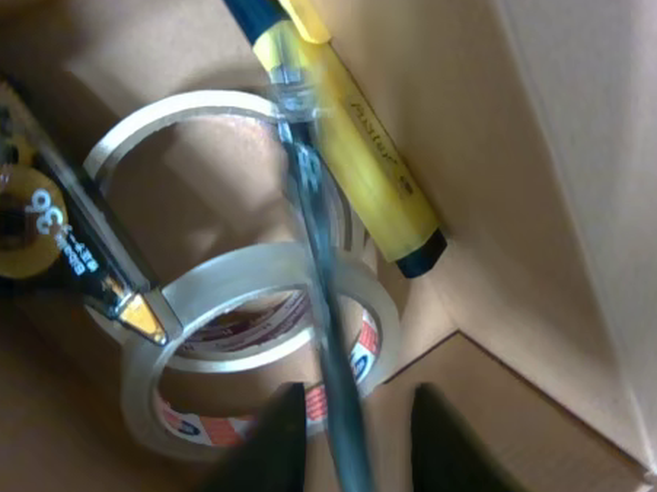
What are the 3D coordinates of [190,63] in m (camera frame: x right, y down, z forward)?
(-0.045, -0.059, 0.154)

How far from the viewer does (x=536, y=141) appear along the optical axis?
0.292 feet

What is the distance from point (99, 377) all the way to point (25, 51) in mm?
108

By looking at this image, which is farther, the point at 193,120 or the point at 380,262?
the point at 380,262

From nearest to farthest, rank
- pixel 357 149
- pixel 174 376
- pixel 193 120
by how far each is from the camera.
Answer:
1. pixel 357 149
2. pixel 193 120
3. pixel 174 376

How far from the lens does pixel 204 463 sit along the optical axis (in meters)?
0.19

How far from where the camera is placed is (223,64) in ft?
0.52

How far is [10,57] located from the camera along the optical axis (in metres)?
0.14

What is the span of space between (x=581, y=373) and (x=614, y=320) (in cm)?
3.0

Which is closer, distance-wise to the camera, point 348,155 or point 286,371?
point 348,155

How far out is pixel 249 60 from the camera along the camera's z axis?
0.522 ft

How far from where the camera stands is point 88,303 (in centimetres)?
12.5

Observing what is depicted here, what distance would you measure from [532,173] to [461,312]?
0.346 feet

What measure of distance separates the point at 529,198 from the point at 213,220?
0.358 feet

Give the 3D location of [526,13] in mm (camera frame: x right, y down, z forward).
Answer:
(35, -41, 80)

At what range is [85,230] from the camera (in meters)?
0.12

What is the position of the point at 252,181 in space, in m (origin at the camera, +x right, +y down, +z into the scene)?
(-0.027, -0.023, 0.170)

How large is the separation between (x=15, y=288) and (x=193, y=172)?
0.06 metres

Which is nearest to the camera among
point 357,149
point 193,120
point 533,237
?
point 533,237

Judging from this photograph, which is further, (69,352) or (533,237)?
(69,352)

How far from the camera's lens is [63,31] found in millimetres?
143

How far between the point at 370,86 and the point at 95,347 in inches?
5.04

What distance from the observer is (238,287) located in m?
0.13
